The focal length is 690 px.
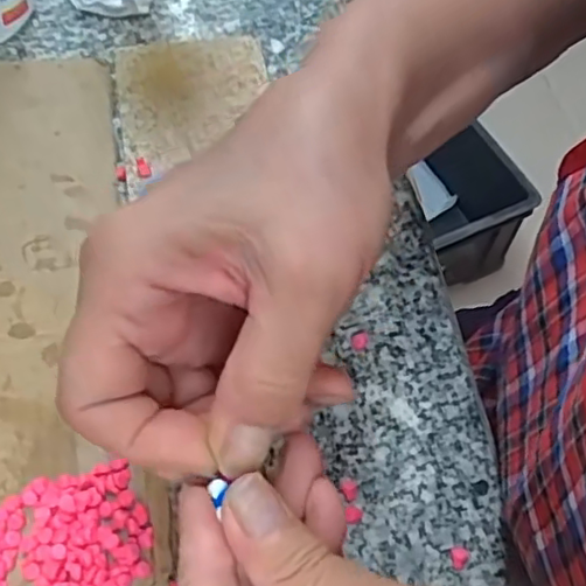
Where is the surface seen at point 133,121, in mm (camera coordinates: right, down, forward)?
(-74, -76, 339)

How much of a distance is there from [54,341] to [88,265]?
0.123 metres

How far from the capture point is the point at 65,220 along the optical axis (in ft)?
1.065

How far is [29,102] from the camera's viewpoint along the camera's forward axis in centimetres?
36.4

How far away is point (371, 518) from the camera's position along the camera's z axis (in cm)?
25.3

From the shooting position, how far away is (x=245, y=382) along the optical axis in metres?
0.173

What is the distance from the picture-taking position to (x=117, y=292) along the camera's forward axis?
0.571 feet

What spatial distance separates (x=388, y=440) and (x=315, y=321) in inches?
4.66

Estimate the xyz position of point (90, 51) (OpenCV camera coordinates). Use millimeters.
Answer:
(-108, -124, 391)

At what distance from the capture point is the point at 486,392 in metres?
0.340

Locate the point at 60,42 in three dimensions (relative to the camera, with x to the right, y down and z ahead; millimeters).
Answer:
(-124, -129, 393)

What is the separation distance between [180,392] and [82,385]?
39 millimetres

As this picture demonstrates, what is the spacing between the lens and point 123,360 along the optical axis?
17.8 centimetres

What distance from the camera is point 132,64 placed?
1.179 ft

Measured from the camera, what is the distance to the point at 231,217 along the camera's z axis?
6.90 inches
